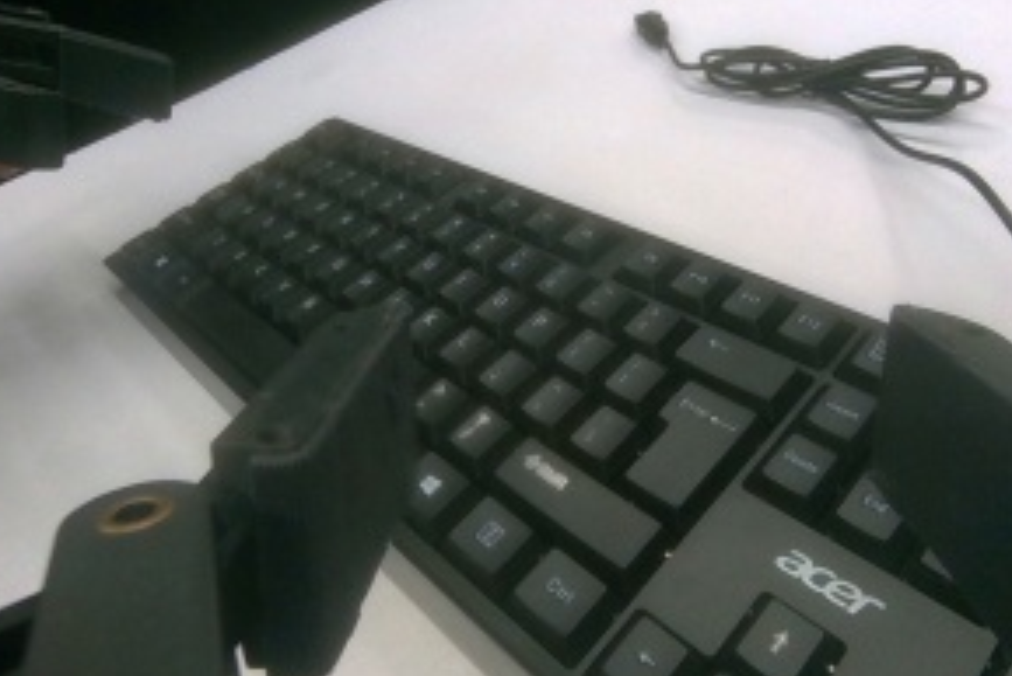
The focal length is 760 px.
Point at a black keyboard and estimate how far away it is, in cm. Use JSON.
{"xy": [653, 523], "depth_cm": 17.6}
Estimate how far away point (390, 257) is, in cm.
27.7
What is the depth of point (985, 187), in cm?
25.9
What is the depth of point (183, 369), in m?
0.286
